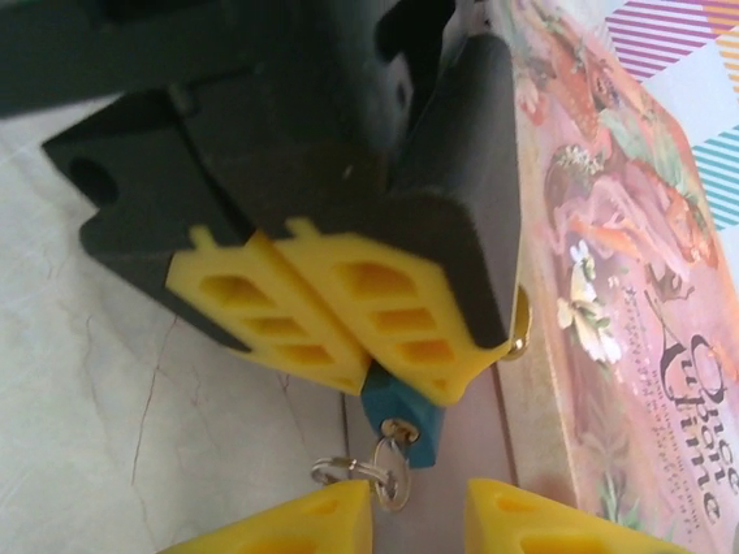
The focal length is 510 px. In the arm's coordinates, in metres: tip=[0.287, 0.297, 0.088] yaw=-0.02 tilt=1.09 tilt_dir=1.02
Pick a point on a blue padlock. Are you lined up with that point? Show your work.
Blue padlock: pixel (397, 414)
Where the gripper would land, going straight down: (232, 518)
Error right in the image ≈ -0.001 m
Error up in the image ≈ 0.017 m
Image right, in the arm's axes = (cos(yaw), sin(yaw)) = (cos(-0.02), sin(-0.02)) = (1.000, -0.020)
Image up, in the arm's axes = (-sin(yaw), cos(yaw)) = (0.020, 1.000)
Move = error right * image right + error up * image up = -0.001 * (1.000, -0.020) + 0.017 * (0.020, 1.000) = (-0.001, 0.017) m
Target = tip + move = (0.287, 0.297) + (-0.001, 0.017) = (0.286, 0.314) m
Length of the move = sqrt((-0.001)^2 + 0.017^2) = 0.017 m
Lined up (within 0.02 m)? 0.017 < 0.02, so yes
